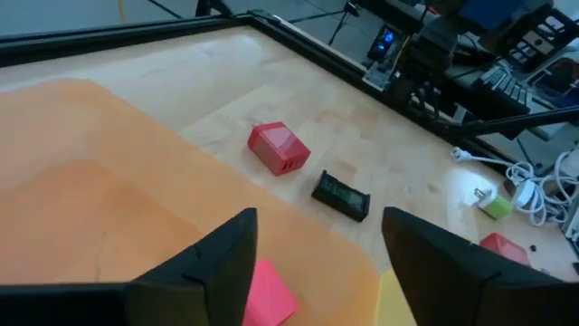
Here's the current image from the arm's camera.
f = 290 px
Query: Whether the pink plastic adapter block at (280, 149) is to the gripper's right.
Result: Nope.
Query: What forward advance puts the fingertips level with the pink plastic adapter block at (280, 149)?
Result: 20.2 centimetres.
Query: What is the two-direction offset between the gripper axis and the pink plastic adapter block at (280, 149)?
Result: Left by 2.3 centimetres, then down by 3.5 centimetres.
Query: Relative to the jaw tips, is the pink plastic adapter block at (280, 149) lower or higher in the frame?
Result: Higher.
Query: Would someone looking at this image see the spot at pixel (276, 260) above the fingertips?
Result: Nope.
